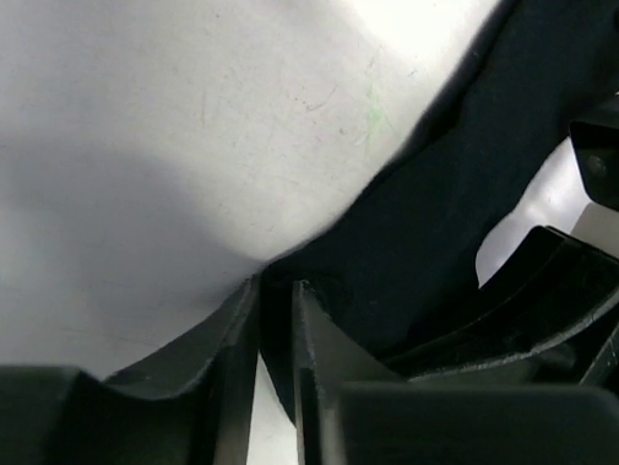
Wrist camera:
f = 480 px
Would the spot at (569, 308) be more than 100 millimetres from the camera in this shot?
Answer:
yes
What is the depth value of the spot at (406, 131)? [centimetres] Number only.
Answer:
16.5
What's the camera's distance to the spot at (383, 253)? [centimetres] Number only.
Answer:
17.8
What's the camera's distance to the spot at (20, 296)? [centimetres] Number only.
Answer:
10.7
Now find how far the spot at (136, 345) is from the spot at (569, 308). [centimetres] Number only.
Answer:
14.5
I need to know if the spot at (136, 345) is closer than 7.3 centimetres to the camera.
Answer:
no
